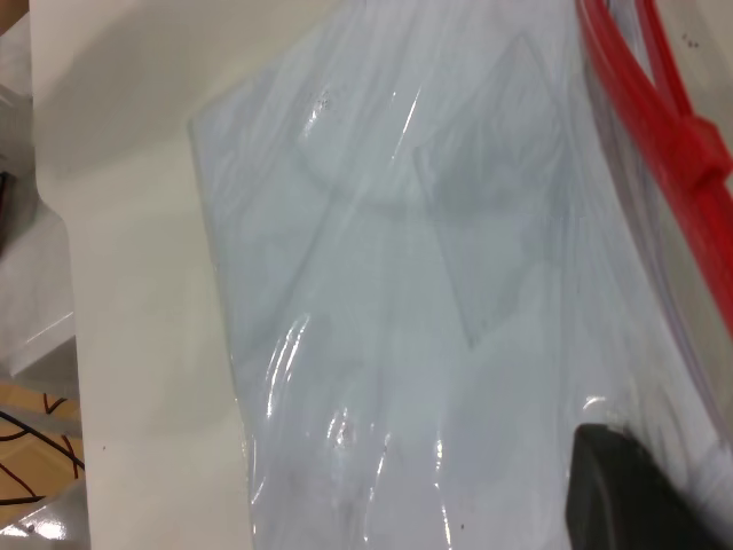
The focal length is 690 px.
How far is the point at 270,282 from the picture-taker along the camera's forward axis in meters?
0.303

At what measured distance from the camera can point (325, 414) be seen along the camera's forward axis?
0.873 ft

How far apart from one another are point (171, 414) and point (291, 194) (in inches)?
4.37

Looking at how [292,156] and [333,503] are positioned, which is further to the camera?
[292,156]

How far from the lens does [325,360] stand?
10.79 inches

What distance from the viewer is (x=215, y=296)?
0.317m

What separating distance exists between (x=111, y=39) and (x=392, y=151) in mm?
246

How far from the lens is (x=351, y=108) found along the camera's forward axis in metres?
0.310

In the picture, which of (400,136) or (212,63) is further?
(212,63)

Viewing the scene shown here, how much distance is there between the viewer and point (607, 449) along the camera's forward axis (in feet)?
0.363

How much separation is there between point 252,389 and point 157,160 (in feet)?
0.500

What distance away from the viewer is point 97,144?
1.340ft

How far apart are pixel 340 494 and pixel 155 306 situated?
14.1cm

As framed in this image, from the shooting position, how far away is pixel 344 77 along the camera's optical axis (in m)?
0.318

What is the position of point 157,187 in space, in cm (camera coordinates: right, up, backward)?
(-10.6, 4.9, -36.6)

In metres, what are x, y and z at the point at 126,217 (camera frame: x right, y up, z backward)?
(-0.124, 0.034, -0.372)

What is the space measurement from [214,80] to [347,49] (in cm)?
8.5

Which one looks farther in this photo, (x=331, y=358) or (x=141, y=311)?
(x=141, y=311)

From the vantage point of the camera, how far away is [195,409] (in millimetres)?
302

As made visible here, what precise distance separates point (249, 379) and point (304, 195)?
84mm

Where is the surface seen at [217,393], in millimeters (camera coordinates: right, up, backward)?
(-61, -48, -298)
